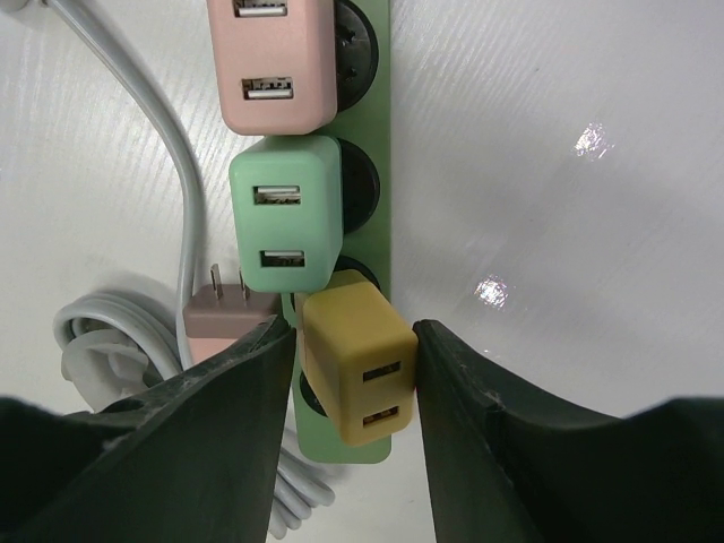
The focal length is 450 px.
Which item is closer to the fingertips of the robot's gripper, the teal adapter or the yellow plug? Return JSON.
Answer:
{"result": "yellow plug"}
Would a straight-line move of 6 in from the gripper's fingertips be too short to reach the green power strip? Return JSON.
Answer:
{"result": false}
